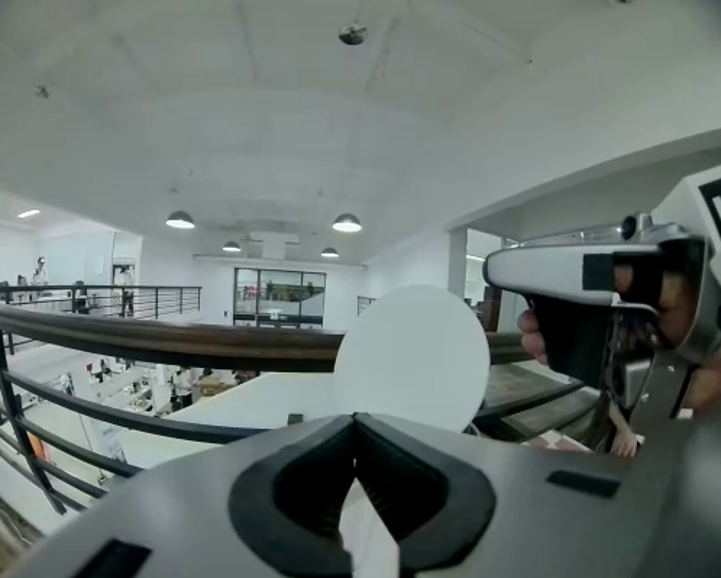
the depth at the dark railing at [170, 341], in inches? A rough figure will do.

I'd estimate 12 in.

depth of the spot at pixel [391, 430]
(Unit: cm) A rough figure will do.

Depth: 8 cm.

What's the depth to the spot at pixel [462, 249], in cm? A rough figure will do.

326 cm or so.

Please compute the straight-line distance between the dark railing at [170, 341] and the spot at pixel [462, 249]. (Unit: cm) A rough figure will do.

360 cm

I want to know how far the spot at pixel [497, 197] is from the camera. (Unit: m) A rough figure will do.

It's 2.02 m away.

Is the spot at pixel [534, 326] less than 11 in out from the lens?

yes

